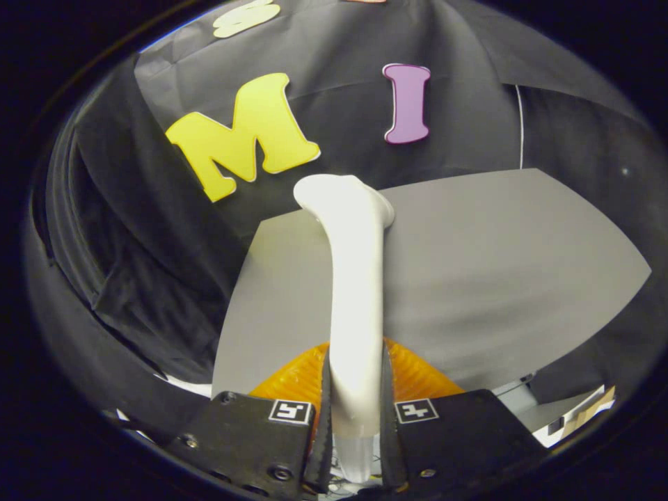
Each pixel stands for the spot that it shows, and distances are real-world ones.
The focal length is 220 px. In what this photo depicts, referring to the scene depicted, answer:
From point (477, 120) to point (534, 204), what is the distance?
493mm

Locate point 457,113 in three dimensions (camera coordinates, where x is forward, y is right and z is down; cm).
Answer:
(44.9, 33.8, -46.3)

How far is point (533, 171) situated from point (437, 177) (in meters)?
0.388

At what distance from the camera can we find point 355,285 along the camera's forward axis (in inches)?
5.08

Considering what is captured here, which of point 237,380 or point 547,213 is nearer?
point 237,380

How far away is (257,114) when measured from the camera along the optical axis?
1.365ft

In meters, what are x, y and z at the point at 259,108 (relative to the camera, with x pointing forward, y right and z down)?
(0.405, -0.190, -0.387)

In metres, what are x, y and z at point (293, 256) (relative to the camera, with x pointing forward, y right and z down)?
(0.243, -0.044, 0.007)

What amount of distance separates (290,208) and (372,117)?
367 mm

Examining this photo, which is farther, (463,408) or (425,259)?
(425,259)

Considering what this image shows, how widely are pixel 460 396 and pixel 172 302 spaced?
233 millimetres

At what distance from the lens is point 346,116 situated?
46.9 cm

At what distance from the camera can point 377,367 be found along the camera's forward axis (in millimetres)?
101

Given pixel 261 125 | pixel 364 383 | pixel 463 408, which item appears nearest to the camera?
pixel 463 408

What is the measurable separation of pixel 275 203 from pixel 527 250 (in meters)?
0.590

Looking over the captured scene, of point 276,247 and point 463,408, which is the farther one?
point 276,247

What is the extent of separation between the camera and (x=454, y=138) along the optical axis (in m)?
0.517

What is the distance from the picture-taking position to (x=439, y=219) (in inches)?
8.73

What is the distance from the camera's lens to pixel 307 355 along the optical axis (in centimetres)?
11.5

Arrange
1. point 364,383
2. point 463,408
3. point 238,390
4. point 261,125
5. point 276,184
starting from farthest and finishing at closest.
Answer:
point 276,184, point 261,125, point 238,390, point 364,383, point 463,408

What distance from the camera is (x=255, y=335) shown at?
0.561 feet

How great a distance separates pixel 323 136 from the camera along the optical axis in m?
0.501

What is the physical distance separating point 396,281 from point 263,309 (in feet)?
0.402
